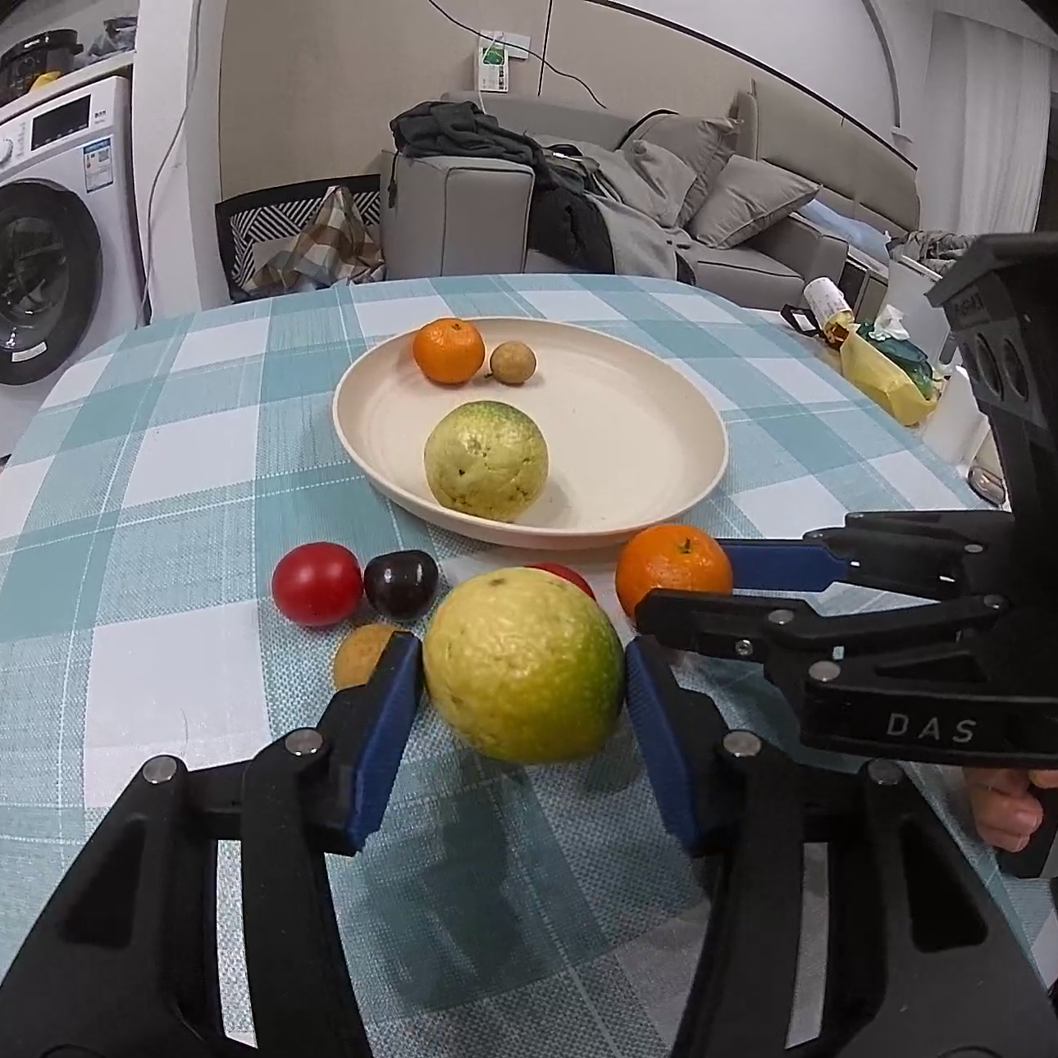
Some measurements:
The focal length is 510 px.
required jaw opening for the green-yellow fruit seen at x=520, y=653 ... 1.8 inches
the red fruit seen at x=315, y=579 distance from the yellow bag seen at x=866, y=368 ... 27.8 inches
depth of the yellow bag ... 21.8 inches
